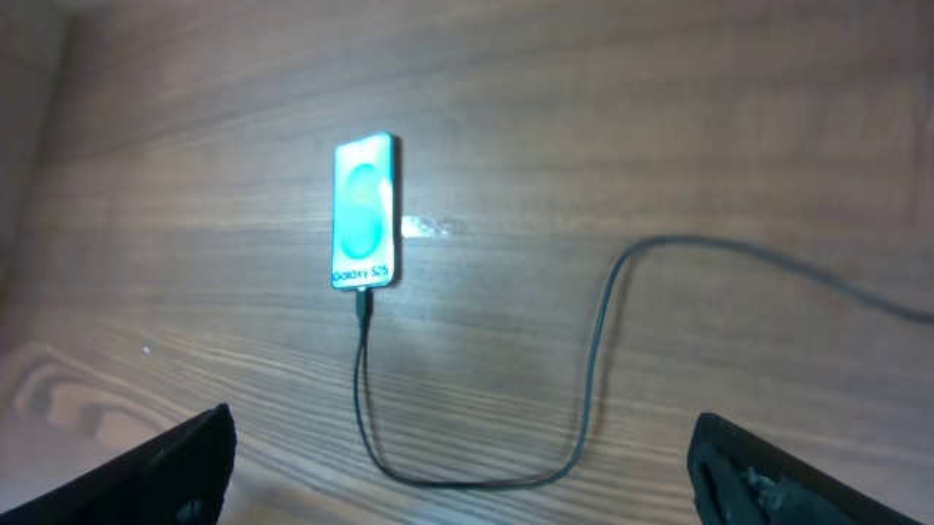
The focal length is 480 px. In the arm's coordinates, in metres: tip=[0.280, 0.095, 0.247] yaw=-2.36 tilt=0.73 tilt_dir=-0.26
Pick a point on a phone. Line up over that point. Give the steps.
Phone: pixel (365, 158)
Where the gripper would land: (619, 375)
Gap right in the image: about -0.221 m
Gap up in the image: about 0.195 m
Image right, in the arm's axes = (cos(yaw), sin(yaw)) = (cos(-2.36), sin(-2.36)) = (-0.710, -0.704)
Image up, in the arm's axes = (-sin(yaw), cos(yaw)) = (0.704, -0.710)
Move = gap right * image right + gap up * image up = -0.221 * (-0.710, -0.704) + 0.195 * (0.704, -0.710) = (0.294, 0.017) m
Goal = tip + move = (0.280, 0.095) + (0.294, 0.017) = (0.574, 0.112) m
Distance to move = sqrt(0.294^2 + 0.017^2) = 0.294 m
Lined up before moving (within 0.02 m)? 0.294 >= 0.02, so no
